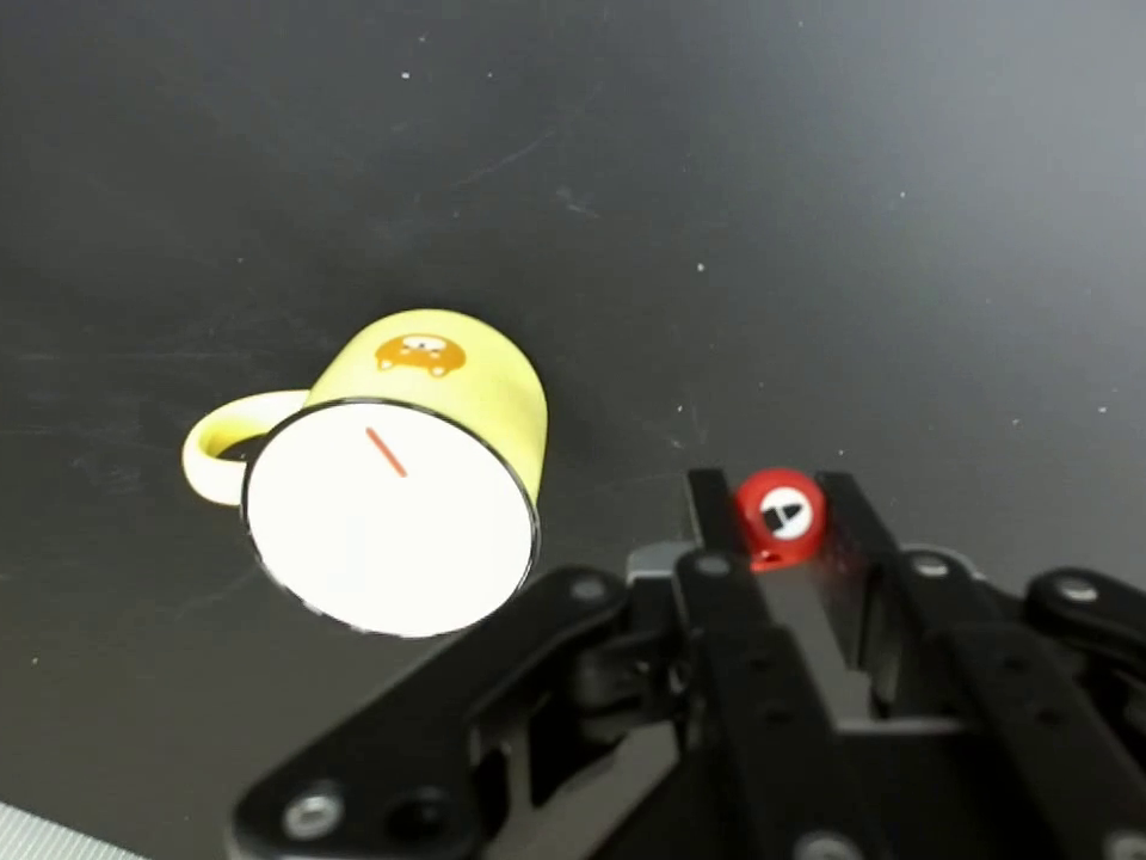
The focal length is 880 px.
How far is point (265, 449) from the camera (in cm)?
26.7
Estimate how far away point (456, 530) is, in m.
0.282
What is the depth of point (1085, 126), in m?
0.295
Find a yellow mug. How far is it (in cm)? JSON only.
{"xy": [382, 491], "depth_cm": 27.4}
